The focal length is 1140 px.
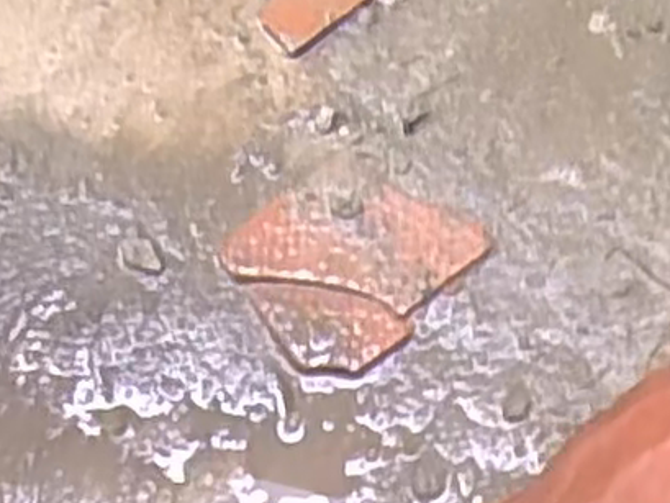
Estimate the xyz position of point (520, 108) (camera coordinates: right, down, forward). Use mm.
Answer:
(99, -76, 610)

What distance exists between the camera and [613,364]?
55.2cm

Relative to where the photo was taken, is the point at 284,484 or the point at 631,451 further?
the point at 284,484

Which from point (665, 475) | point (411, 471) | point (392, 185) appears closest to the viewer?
point (665, 475)

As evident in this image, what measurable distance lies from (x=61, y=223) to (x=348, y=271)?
153 mm

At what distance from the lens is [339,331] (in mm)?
565

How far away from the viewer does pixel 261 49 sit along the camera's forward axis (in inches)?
25.06

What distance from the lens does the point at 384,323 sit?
56.6 cm

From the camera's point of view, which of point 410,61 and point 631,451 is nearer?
point 631,451

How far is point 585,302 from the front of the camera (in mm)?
566

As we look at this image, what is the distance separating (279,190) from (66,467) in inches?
6.87

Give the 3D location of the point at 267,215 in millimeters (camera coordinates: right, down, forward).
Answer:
(-34, -18, 592)

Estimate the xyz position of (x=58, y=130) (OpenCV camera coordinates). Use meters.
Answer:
(-0.148, -0.065, 0.624)

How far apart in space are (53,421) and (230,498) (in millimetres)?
96

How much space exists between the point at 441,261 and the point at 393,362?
2.29 inches

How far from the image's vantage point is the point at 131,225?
599 millimetres

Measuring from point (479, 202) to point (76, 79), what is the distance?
0.23 meters

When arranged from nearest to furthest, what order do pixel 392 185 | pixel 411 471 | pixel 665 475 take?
1. pixel 665 475
2. pixel 411 471
3. pixel 392 185

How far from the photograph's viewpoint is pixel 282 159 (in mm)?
606

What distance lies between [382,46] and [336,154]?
72 millimetres

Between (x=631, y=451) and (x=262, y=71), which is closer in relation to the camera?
(x=631, y=451)

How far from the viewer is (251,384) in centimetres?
56.0

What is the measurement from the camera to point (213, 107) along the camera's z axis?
0.62 meters
